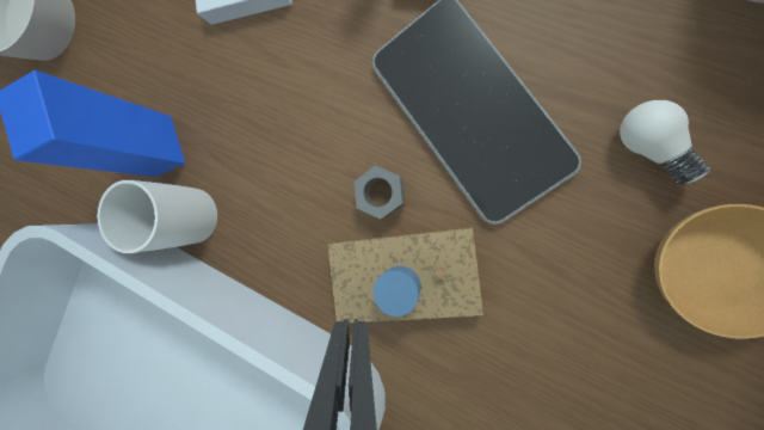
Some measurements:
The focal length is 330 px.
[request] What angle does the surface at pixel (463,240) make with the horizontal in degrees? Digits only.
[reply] 0
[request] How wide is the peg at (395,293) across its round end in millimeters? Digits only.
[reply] 28
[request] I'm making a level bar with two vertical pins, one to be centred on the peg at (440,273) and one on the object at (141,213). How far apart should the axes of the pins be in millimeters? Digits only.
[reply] 206
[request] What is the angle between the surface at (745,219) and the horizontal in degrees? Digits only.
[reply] 62
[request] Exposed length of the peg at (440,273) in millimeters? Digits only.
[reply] 8
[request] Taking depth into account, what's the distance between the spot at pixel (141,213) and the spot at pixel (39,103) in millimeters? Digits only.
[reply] 91
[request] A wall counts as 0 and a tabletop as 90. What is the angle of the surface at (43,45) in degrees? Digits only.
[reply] 16
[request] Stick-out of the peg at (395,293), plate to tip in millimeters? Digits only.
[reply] 20
